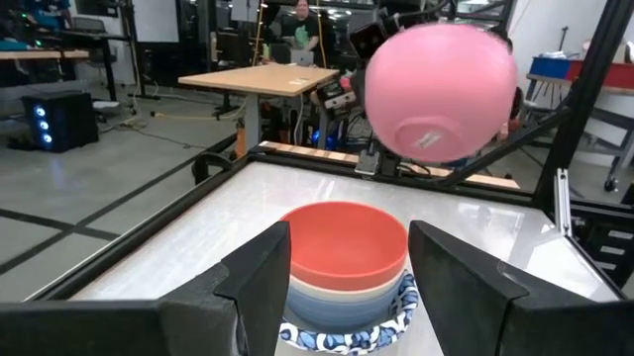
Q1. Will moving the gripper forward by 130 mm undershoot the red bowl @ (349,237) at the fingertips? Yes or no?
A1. yes

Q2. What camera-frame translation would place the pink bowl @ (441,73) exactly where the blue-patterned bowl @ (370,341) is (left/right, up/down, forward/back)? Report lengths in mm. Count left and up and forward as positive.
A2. (+55, -245, +30)

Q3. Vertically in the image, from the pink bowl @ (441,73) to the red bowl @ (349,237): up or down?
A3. down

